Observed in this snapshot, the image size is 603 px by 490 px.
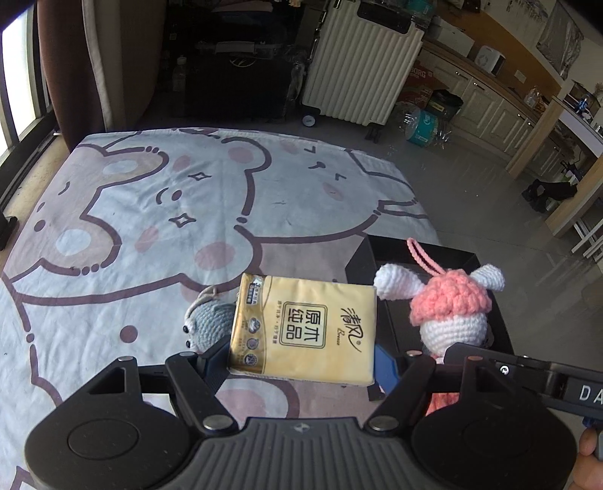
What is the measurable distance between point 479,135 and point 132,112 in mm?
2025

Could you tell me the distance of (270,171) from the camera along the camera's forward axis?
17.79 inches

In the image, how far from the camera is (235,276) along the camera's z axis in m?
0.320

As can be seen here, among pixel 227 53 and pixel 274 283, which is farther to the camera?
pixel 227 53

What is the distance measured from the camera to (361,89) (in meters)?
0.836

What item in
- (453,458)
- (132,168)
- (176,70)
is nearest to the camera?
(453,458)

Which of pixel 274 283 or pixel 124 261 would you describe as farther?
pixel 124 261

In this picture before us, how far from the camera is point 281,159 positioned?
1.567 ft

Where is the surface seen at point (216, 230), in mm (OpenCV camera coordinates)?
(-109, -59, 351)

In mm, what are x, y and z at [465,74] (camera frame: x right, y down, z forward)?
(969, -1184, 1126)

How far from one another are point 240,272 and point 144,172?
0.254 m

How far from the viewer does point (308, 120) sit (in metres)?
0.929

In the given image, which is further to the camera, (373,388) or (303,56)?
(303,56)

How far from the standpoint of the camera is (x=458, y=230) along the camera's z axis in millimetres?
828

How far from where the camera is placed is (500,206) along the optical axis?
3.565 feet

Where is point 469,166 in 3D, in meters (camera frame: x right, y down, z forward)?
(0.899, -0.588, 1.231)

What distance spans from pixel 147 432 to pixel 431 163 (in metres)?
1.289

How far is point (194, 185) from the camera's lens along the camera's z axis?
389 mm

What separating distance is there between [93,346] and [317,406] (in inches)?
9.55

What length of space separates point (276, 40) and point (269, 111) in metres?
0.265

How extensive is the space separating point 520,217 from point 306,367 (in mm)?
1570

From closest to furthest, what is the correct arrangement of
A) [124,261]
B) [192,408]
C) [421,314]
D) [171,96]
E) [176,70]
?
[192,408] < [421,314] < [124,261] < [176,70] < [171,96]

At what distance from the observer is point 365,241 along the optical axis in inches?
12.29
